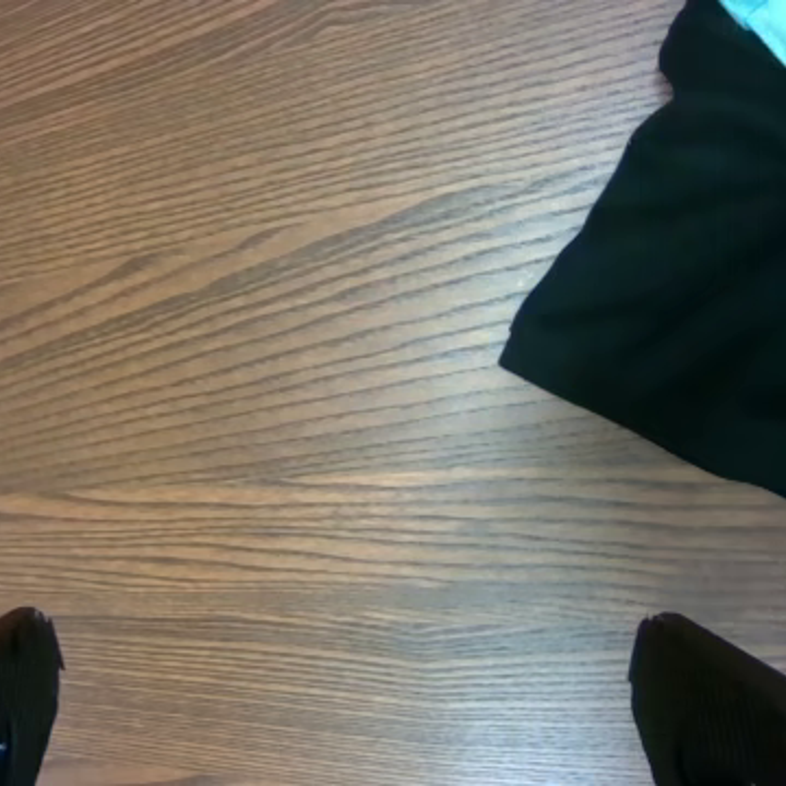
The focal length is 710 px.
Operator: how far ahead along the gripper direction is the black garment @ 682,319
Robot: 7.1in.
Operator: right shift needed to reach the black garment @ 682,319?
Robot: Yes.
